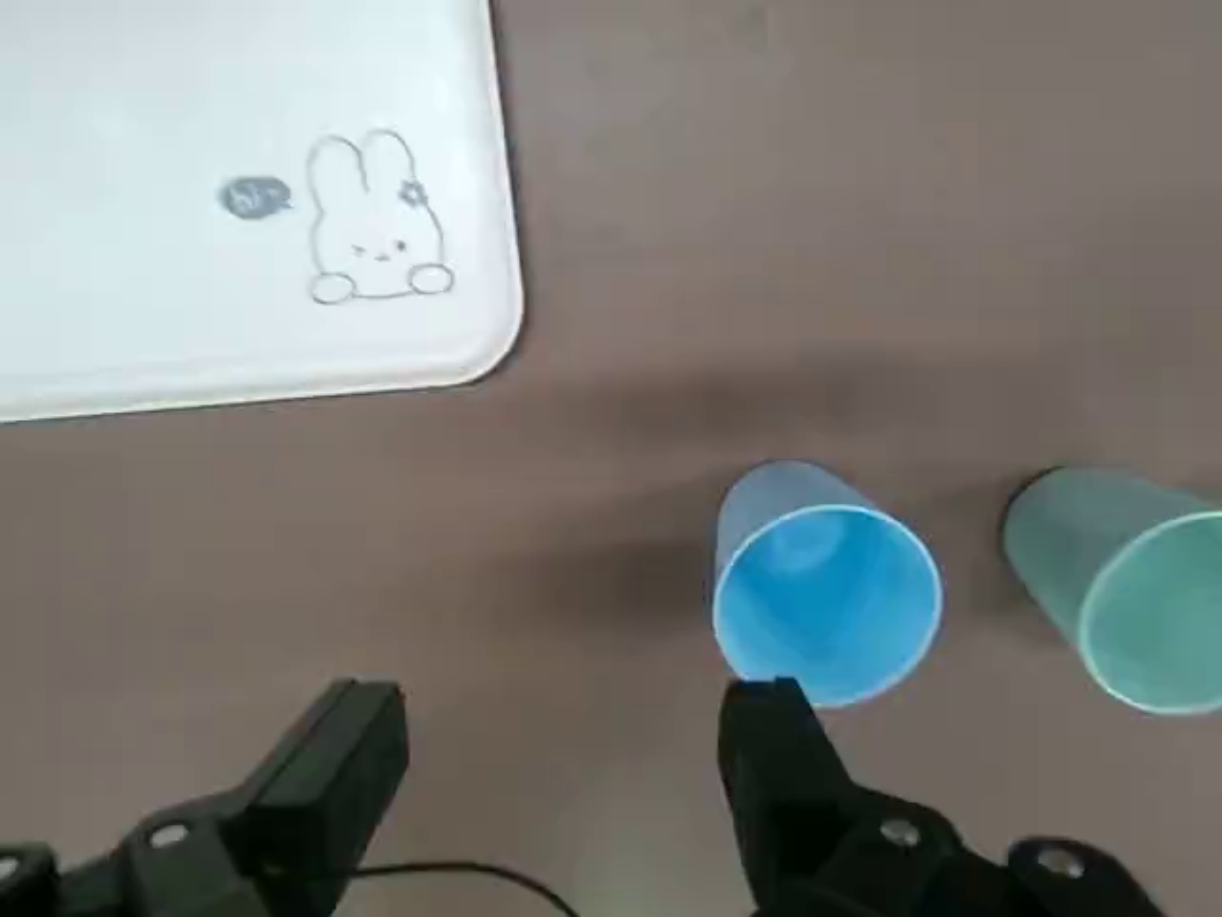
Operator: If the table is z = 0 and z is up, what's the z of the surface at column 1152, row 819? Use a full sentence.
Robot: Relative to the table, the height of the surface at column 1152, row 819 is 0.0 inches.
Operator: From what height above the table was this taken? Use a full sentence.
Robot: The camera is 12.0 inches above the table.
